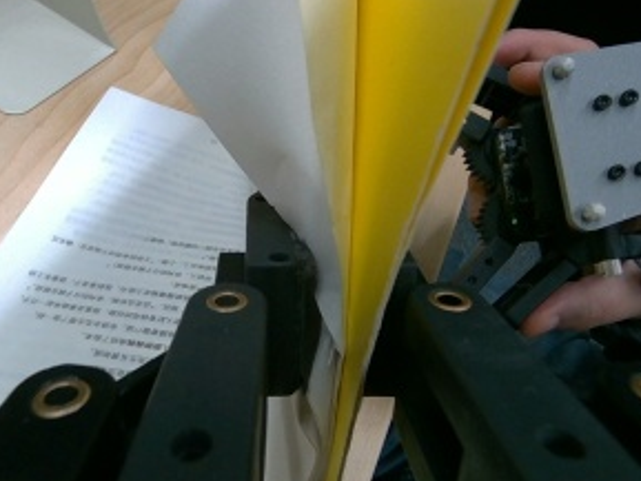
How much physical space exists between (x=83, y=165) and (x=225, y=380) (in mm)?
222

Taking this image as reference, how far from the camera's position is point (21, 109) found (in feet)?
0.801

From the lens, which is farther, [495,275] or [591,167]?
[495,275]

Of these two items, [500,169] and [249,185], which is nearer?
[500,169]

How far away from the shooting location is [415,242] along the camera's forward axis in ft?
0.983

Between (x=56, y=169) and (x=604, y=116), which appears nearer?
(x=604, y=116)

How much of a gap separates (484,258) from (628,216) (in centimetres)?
5.9

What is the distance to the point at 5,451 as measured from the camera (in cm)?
4.8

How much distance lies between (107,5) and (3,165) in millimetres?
153

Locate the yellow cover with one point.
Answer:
(404, 140)

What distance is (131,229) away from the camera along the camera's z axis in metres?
0.234

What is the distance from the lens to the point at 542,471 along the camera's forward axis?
4.9 centimetres

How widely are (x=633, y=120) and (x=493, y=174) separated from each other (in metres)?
0.062

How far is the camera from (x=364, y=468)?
0.708 ft

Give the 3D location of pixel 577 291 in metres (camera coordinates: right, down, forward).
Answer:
(0.103, 0.021, 0.203)

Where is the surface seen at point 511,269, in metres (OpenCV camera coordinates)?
(0.077, 0.012, 0.202)

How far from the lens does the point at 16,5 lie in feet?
0.927

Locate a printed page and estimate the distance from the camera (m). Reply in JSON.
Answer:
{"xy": [105, 262], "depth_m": 0.219}

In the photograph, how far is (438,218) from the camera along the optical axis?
317mm
